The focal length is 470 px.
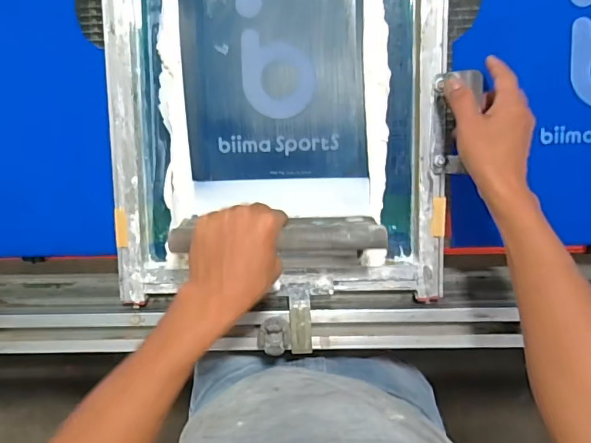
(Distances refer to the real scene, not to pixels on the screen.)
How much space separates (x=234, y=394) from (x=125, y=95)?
38.1 cm

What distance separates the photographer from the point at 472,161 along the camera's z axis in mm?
472

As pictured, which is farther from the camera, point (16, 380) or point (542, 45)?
point (16, 380)

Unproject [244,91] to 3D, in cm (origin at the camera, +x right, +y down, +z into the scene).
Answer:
(-6.3, -16.2, 56.8)

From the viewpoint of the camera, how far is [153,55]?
554 millimetres

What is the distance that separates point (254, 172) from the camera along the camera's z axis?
23.08 inches

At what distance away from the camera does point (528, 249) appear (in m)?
0.433

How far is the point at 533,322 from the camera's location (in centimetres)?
42.5

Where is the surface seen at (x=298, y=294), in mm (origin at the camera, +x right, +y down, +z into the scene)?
(3, 88, 584)

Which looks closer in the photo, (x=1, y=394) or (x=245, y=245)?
(x=245, y=245)

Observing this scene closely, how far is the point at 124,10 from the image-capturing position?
524 mm

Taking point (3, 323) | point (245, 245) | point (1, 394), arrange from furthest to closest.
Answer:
point (1, 394), point (3, 323), point (245, 245)

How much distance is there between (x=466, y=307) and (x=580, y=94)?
0.290 metres

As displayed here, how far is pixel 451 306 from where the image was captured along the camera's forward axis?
60.5 centimetres

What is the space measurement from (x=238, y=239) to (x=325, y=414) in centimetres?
23.1

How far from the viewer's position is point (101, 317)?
0.606m

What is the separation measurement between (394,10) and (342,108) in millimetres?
129

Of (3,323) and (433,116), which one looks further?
(3,323)

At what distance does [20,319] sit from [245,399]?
0.318 metres

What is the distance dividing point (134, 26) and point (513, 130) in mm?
432

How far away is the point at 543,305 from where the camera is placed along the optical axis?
0.418m

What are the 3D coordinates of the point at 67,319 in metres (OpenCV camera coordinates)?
(-0.298, 0.127, 0.609)

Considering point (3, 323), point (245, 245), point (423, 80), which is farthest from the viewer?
point (3, 323)
